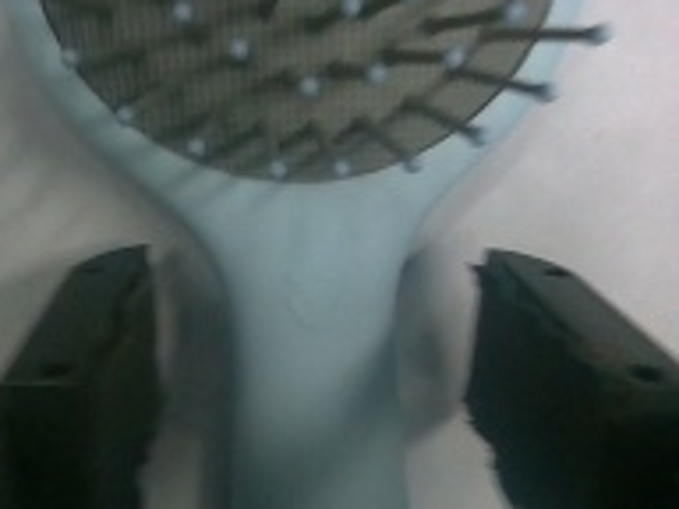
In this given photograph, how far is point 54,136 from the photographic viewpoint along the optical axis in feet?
0.338

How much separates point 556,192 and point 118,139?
0.066m

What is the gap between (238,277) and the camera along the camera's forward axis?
8.3cm

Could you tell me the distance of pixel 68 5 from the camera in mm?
75

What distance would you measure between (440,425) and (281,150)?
55 millimetres

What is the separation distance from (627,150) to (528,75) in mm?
37

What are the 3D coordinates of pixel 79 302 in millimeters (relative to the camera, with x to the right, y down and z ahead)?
(-27, 5, 78)

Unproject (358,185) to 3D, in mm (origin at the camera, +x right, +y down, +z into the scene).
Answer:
(2, -7, 85)

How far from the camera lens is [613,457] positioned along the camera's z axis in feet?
0.232

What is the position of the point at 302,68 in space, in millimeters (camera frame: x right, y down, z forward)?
(-4, -19, 80)

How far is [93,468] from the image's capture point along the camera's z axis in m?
0.065

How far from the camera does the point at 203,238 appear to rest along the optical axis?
8.3 centimetres

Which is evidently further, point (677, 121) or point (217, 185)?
point (677, 121)

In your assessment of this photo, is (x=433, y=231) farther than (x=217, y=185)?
Yes

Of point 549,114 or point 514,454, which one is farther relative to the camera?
point 549,114

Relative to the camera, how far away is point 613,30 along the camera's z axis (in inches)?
4.58

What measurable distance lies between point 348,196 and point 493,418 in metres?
0.031

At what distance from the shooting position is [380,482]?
8.6 cm

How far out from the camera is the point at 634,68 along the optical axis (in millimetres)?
117

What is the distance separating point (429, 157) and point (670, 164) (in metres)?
0.051

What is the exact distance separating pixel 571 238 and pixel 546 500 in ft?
0.161
